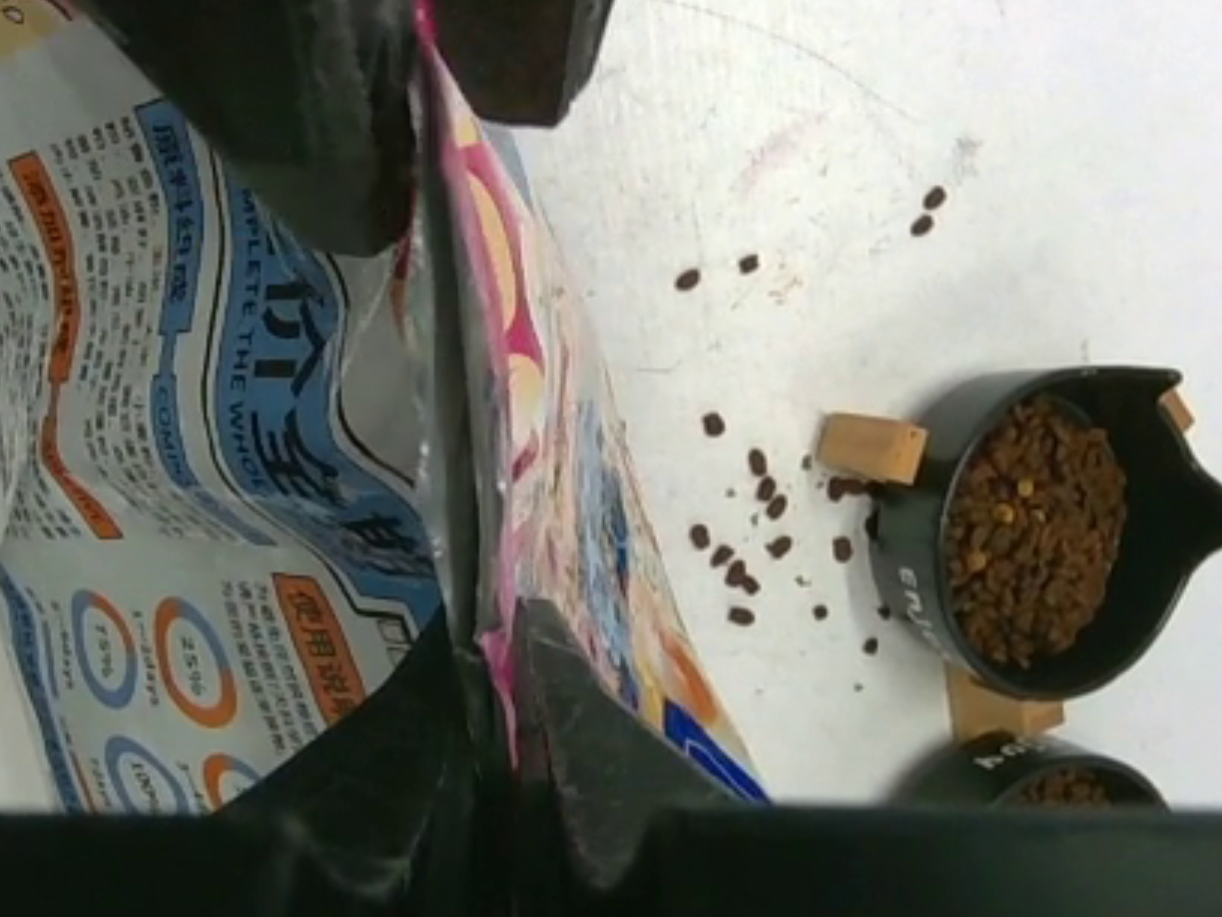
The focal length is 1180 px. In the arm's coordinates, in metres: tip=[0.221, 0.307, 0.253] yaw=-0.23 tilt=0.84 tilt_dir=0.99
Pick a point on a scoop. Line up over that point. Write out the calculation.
Scoop: pixel (1184, 513)
Going straight down, the gripper lands at: (235, 462)
Error right in the picture ≈ 0.353 m
Error up in the picture ≈ -0.025 m
Picture right, in the arm's axes = (cos(yaw), sin(yaw)) = (cos(-0.23), sin(-0.23)) = (0.974, -0.228)
Picture up, in the arm's axes = (-sin(yaw), cos(yaw)) = (0.228, 0.974)
Move = error right × picture right + error up × picture up = 0.353 × (0.974, -0.228) + (-0.025) × (0.228, 0.974) = (0.338, -0.105) m
New position = tip + move = (0.221, 0.307) + (0.338, -0.105) = (0.559, 0.202) m
Length of the move = √(0.338² + (-0.105)²) = 0.354 m
Lined up before the move (within 0.02 m)? 0.354 ≥ 0.02, so no
